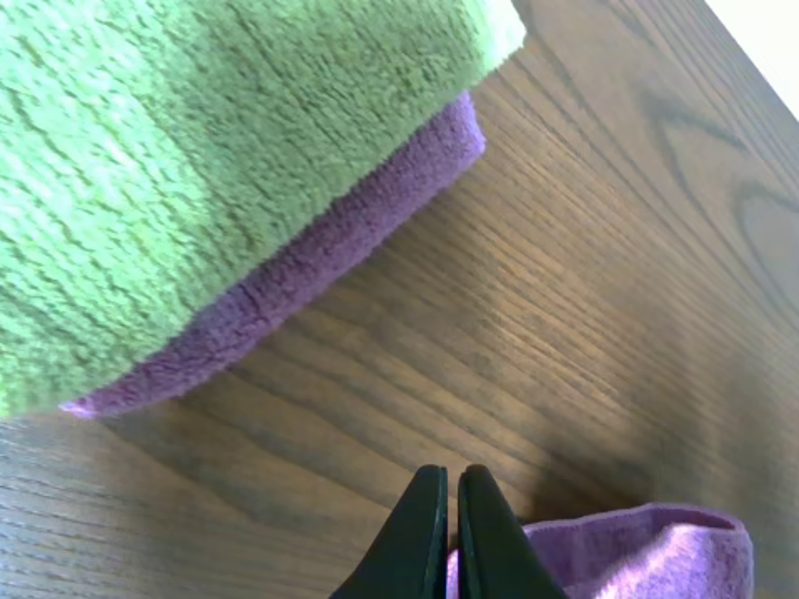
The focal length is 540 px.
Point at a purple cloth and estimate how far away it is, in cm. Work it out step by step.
Pixel: (338, 240)
Edge pixels: (109, 415), (476, 128)
Size in pixels = √((476 - 109)² + (415 - 128)²) = 466 px
Physical size ≈ 13.4 cm
Distance = focal length · physical size / size in pixels = 540 · 13.4 / 466 = 15.5 cm
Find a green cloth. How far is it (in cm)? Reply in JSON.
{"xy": [147, 132], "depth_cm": 9.6}
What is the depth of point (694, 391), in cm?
30.3
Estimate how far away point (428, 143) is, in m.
0.17
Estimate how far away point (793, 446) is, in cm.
36.4
